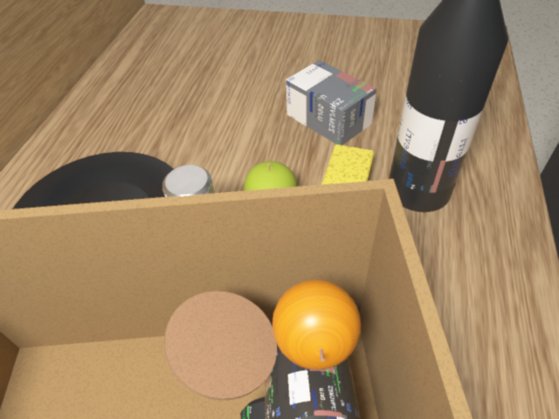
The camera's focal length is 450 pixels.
- What depth does the camera see the box near (330, 101) at? A rough figure will do.
- 26 inches.
- What depth does the camera see the coaster near (220, 346) at? A rough figure will do.
- 14 inches.
- What depth does the camera see the point at (148, 7) at? A rough figure will do.
- 41 inches.
- What depth does the camera see the point at (481, 340) at? A rough figure will do.
- 19 inches.
- What depth does the camera see the point at (12, 315) at? A rough figure will do.
- 18 inches.
